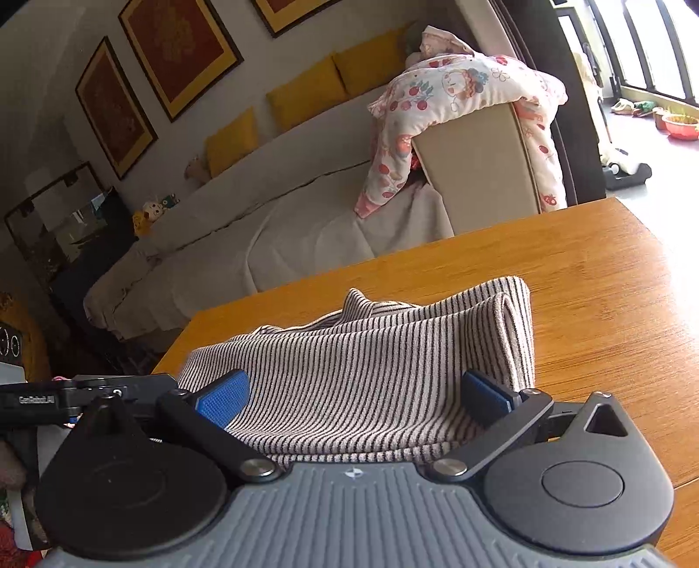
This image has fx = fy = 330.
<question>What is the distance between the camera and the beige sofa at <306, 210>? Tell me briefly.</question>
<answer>It's 101.7 centimetres away.</answer>
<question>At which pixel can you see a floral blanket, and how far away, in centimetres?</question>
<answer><459, 101>, 52.8 centimetres</answer>
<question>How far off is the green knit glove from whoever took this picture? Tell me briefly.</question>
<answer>There isn't a green knit glove in this view.</answer>
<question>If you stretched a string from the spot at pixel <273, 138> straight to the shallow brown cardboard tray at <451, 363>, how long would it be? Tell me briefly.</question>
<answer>I don't see a shallow brown cardboard tray.</answer>
